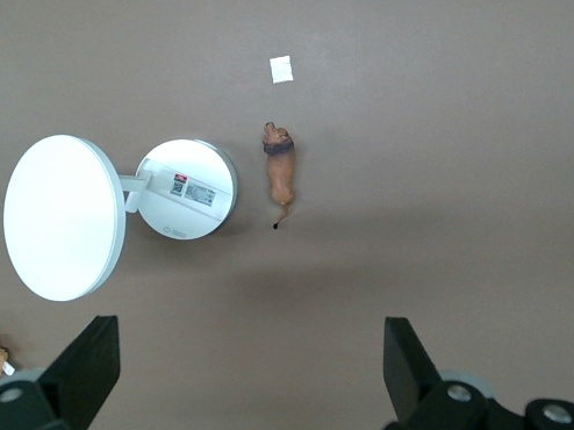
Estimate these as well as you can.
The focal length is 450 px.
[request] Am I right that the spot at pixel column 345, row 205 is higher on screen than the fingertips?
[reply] yes
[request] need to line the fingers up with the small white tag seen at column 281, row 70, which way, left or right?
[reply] right
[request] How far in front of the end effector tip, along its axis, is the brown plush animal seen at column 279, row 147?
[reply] 314 mm
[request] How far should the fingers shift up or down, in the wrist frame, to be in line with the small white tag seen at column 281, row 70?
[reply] up 133 mm
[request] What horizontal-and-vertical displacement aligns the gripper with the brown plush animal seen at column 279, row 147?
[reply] right 8 mm, up 46 mm
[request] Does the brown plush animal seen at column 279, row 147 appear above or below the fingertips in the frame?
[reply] above
